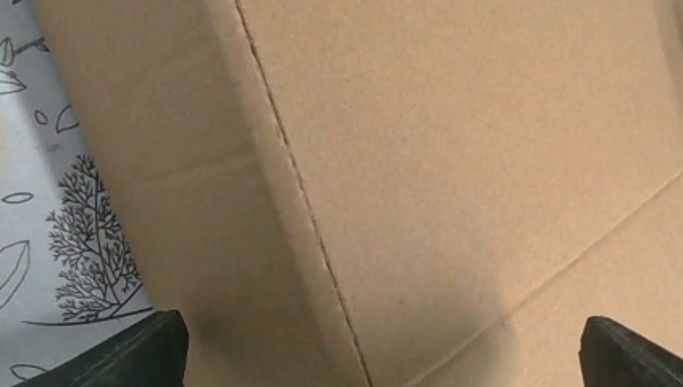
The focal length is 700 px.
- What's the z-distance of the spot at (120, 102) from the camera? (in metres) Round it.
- I'd say 0.15 m.
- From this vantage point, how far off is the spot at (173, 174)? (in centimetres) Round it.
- I'd estimate 15 cm.
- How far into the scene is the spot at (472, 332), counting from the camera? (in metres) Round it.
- The depth is 0.15 m.
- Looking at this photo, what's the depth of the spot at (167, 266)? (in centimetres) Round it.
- Looks like 16 cm.
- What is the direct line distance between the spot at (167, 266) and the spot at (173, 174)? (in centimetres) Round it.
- 2 cm or so.
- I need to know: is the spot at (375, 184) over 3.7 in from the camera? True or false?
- True.
